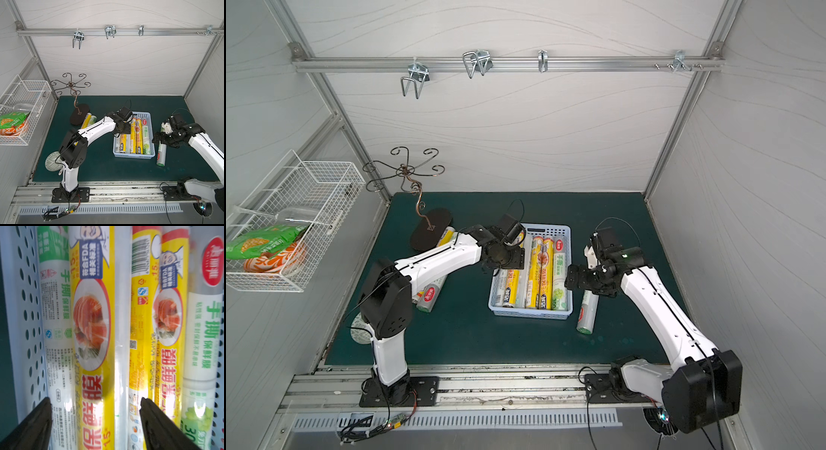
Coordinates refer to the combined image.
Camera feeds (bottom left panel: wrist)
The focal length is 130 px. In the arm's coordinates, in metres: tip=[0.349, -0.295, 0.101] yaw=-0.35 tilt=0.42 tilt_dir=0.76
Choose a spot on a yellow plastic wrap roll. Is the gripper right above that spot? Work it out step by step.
Yellow plastic wrap roll: pixel (91, 342)
Where the gripper would land: (95, 397)
Error right in the picture ≈ -0.003 m
Error up in the picture ≈ 0.044 m
Picture right, in the arm's axes = (cos(yaw), sin(yaw)) = (cos(-0.35), sin(-0.35)) = (0.939, -0.343)
Picture up, in the arm's axes = (-sin(yaw), cos(yaw)) = (0.343, 0.939)
Move = error right × picture right + error up × picture up = -0.003 × (0.939, -0.343) + 0.044 × (0.343, 0.939) = (0.012, 0.042) m
Goal = tip + move = (0.349, -0.295) + (0.012, 0.042) = (0.361, -0.253) m
Distance to move = √(0.012² + 0.042²) = 0.044 m
Lined up (within 0.02 m)? 0.044 ≥ 0.02, so no
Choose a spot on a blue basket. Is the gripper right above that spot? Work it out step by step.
Blue basket: pixel (23, 303)
Where the gripper would land: (95, 397)
Error right in the picture ≈ -0.054 m
Error up in the picture ≈ 0.072 m
Picture right, in the arm's axes = (cos(yaw), sin(yaw)) = (cos(-0.35), sin(-0.35)) = (0.939, -0.343)
Picture up, in the arm's axes = (-sin(yaw), cos(yaw)) = (0.343, 0.939)
Move = error right × picture right + error up × picture up = -0.054 × (0.939, -0.343) + 0.072 × (0.343, 0.939) = (-0.026, 0.086) m
Goal = tip + move = (0.349, -0.295) + (-0.026, 0.086) = (0.323, -0.209) m
Distance to move = √((-0.026)² + 0.086²) = 0.090 m
Lined up (within 0.02 m)? 0.090 ≥ 0.02, so no
